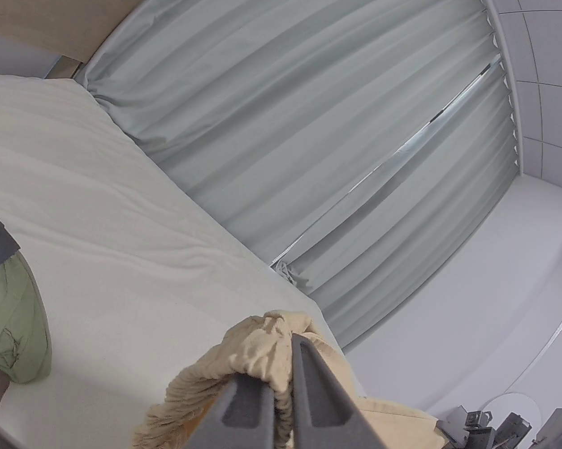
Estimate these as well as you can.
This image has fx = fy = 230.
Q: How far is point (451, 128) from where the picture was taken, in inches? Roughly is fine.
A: Approximately 53 inches.
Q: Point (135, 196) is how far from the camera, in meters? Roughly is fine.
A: It's 0.63 meters away.
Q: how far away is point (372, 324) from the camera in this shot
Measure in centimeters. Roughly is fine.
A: Somewhere near 196 centimeters.
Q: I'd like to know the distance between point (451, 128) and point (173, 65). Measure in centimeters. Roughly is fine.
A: Best guess: 174 centimeters.
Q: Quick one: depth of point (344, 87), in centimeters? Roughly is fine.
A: Maybe 106 centimeters.
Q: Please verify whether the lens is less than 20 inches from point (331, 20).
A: nope
